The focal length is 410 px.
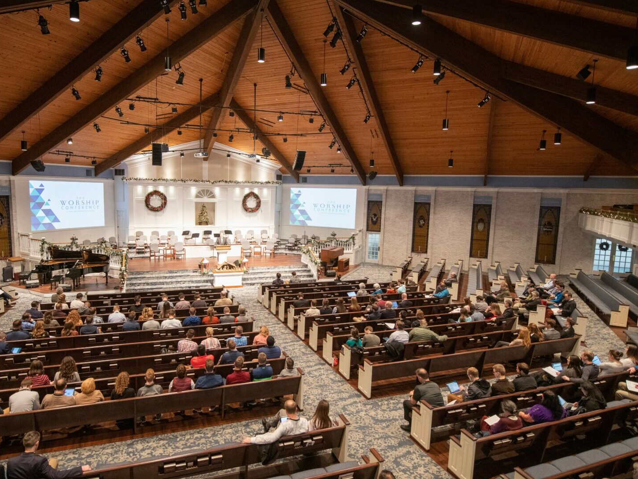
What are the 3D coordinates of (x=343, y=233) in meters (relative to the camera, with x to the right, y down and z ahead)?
(1.20, -0.33, 21.37)

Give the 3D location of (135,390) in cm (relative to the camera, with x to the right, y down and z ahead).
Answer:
(-266, 219, 570)

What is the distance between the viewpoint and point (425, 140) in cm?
1641

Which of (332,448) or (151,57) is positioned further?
(151,57)

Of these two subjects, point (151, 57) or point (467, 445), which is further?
point (151, 57)

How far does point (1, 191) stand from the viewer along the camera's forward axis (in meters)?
14.0

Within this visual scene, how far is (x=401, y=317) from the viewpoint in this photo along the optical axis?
361 inches

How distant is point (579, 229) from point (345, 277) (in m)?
9.43

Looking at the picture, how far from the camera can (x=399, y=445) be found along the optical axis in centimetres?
574

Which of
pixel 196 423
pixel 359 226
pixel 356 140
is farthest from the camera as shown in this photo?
pixel 359 226

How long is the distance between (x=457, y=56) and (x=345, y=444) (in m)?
9.18

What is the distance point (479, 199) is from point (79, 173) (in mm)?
17805

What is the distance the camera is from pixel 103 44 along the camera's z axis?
9.35 metres

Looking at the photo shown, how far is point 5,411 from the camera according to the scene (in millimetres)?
4831

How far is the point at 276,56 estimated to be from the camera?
13.2 m

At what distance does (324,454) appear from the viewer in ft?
16.8

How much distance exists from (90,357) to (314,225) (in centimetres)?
1581

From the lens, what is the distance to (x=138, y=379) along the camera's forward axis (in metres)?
6.10

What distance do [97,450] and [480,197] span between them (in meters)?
17.6

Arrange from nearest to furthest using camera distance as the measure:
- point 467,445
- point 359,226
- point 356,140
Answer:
point 467,445 < point 356,140 < point 359,226

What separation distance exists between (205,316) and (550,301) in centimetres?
868

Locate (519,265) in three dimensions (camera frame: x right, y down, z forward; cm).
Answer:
(819, 107, 1789)
